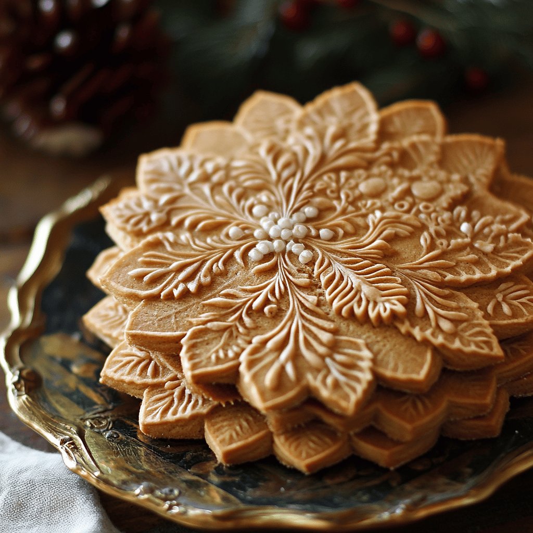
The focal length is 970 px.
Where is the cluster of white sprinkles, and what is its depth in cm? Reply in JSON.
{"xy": [280, 232], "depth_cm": 21.5}
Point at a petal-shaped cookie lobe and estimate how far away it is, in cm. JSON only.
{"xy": [343, 113], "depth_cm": 24.1}
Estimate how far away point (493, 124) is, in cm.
29.8
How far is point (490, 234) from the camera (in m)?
0.212
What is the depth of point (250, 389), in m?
0.191
